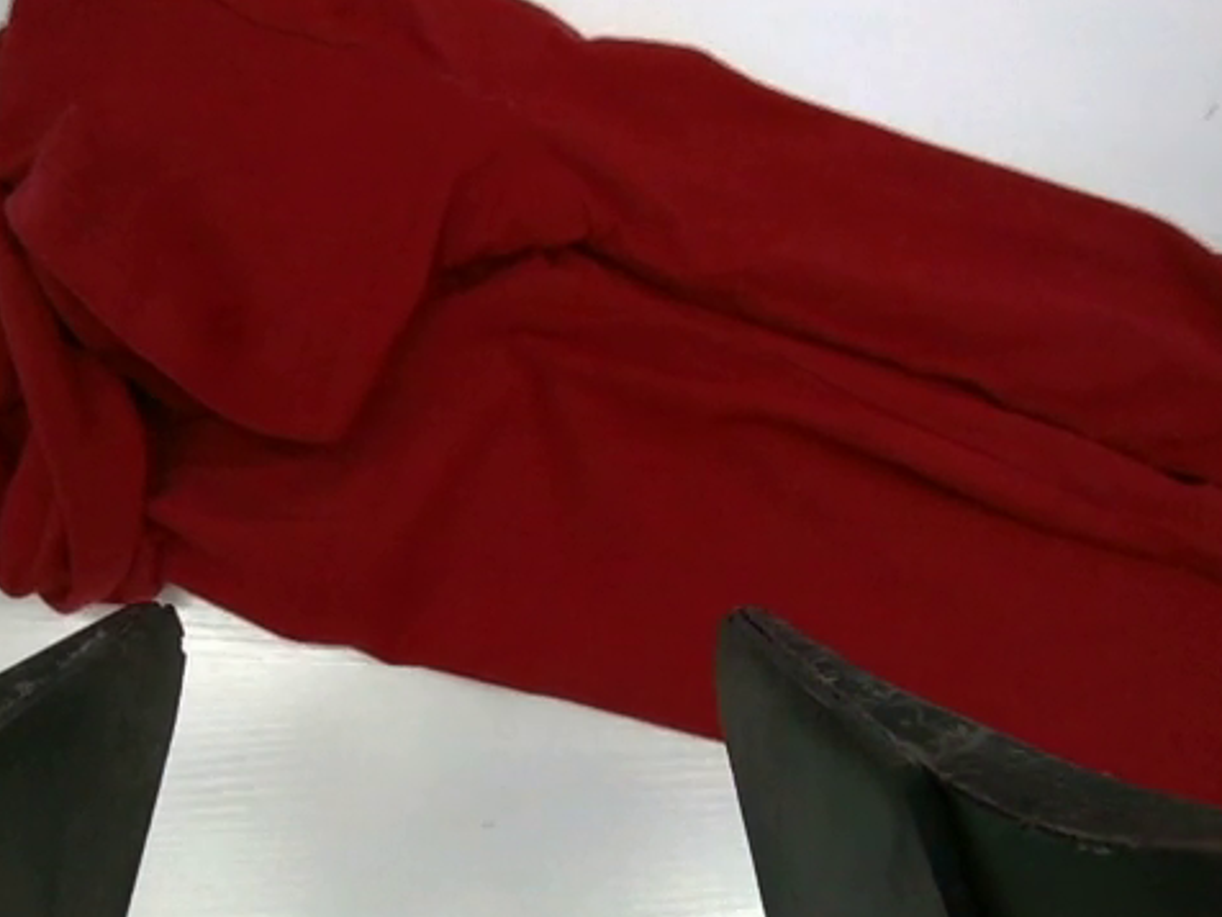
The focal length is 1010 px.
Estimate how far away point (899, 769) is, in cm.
8.5
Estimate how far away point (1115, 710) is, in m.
0.342
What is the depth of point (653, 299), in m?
0.345
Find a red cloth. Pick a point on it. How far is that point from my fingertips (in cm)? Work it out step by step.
Where the fingertips would meet: at (447, 625), depth ≈ 14.9 cm
Red cloth: at (404, 319), depth ≈ 31.8 cm
Forward = object depth - fingertip depth = 31.8 - 14.9 = 16.9 cm
Right of the fingertips ≈ -2.0 cm
Down from the fingertips ≈ -7.8 cm
Distance = √(forward² + right² + down²) = √(16.9² + (-2.0)² + (-7.8)²) = 18.7 cm
